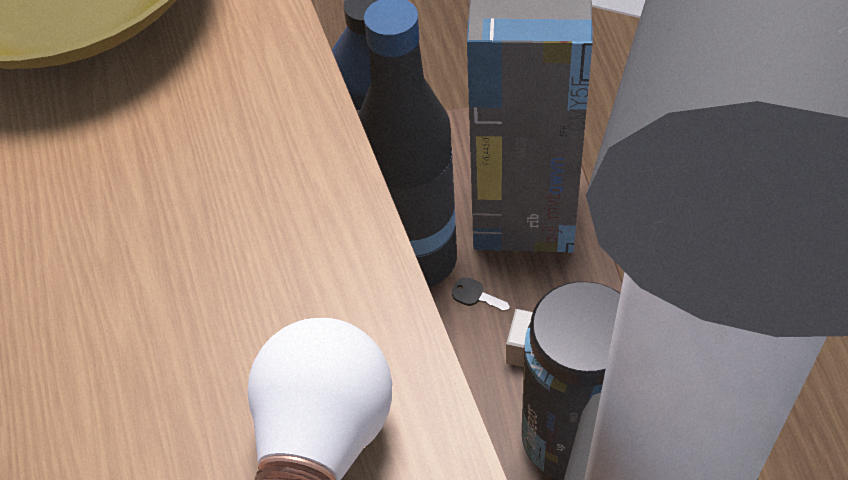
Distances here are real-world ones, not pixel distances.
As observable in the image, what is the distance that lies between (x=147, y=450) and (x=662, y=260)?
0.667 ft

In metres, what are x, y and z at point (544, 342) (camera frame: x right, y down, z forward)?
(0.065, 0.055, 0.613)

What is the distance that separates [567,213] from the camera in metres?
0.78

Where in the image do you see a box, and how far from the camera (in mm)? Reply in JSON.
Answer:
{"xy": [527, 120], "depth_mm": 704}

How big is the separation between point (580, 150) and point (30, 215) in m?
0.37

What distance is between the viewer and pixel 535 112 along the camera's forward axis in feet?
2.29

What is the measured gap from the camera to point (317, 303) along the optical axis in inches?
16.63

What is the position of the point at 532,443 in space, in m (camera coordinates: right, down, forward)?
(0.066, 0.124, 0.694)

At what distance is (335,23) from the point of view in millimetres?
2138

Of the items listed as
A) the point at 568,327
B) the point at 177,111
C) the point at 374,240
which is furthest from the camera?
the point at 568,327

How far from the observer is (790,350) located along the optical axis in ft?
1.05

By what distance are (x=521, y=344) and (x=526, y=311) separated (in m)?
0.03

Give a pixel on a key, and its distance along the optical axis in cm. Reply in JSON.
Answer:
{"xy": [475, 294], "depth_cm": 79.4}

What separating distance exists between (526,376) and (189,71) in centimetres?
26.7

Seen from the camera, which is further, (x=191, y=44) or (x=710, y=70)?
(x=191, y=44)

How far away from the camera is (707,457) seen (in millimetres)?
374

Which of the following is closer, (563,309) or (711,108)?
(711,108)

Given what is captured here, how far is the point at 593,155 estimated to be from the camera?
1.92 metres

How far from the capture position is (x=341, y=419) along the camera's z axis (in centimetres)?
35.3
